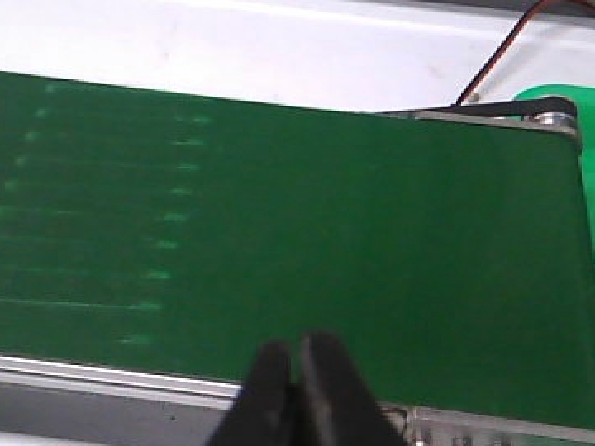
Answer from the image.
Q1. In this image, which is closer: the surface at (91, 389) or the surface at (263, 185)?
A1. surface at (91, 389)

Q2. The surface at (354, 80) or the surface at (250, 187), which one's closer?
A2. surface at (250, 187)

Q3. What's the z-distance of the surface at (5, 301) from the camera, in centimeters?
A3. 31.5

